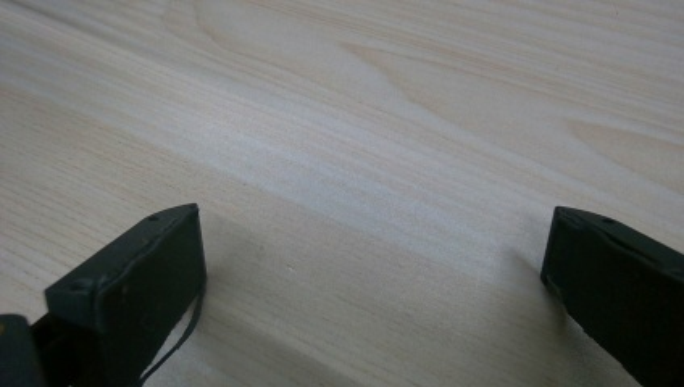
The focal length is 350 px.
Prompt: What's the range from the camera to point (28, 107) (m)? Leave out the unit.
Response: 0.12

Prompt: Distance of point (60, 71) from the lens (m)? Leave out the unit.
Response: 0.13

Prompt: As seen in the photo, which lies farther from the camera: point (496, 213) or point (147, 337)?
Response: point (496, 213)

Prompt: Report the depth value at point (196, 124). [m] Leave out the unit.
Response: 0.12

Prompt: Where along the depth axis is point (591, 144), counting from the camera (m)? Leave out the unit.
Response: 0.12

Prompt: Distance from point (392, 358) to point (28, 107) (m)? Leave out the unit.
Response: 0.15

Prompt: How far from the camera would you say point (392, 358) is (m)? Leave out the unit.
Response: 0.09

